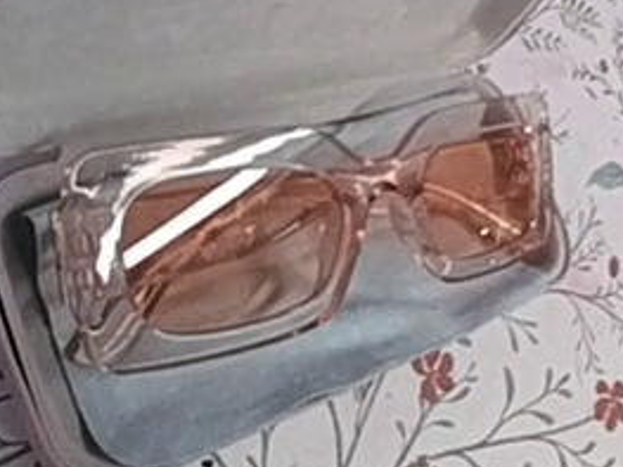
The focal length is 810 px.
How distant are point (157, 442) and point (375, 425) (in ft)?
0.208

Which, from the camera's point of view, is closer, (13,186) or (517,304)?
(13,186)

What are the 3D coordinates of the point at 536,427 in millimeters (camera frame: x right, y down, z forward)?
(66, 57, 227)

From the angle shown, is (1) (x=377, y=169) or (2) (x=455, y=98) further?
(2) (x=455, y=98)

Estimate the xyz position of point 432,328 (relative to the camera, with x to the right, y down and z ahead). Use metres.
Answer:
(0.029, 0.023, 0.195)

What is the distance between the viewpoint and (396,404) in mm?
205

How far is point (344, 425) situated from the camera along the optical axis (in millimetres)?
195

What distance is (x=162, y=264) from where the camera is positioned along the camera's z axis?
0.165 metres

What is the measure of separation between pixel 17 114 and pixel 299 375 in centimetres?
8.2

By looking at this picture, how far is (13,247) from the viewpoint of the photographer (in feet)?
0.506

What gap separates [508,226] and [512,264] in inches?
0.41

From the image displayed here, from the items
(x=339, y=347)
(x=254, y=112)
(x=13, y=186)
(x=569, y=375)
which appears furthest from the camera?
(x=569, y=375)

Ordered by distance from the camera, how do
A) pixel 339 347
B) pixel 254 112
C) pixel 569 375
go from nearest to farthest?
pixel 339 347, pixel 254 112, pixel 569 375

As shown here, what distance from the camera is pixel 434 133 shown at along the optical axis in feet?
0.688

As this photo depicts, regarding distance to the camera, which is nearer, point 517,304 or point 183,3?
point 183,3

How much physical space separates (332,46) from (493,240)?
0.066m

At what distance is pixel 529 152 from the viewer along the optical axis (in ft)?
0.726

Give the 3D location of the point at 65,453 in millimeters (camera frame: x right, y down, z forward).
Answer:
(-48, 44, 151)

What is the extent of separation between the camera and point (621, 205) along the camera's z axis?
0.922 feet

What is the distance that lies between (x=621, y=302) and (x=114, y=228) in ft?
0.592

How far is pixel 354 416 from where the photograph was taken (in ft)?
0.647

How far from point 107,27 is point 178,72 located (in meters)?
0.030

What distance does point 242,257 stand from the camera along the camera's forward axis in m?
0.174
